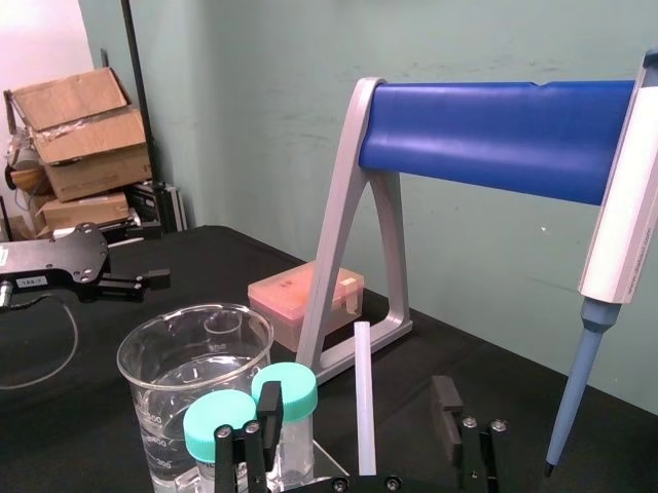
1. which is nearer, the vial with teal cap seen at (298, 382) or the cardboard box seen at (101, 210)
the vial with teal cap
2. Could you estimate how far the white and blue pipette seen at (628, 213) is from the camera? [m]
0.187 m
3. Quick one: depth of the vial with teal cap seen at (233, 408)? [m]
0.193 m
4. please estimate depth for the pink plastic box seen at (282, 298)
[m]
0.444 m
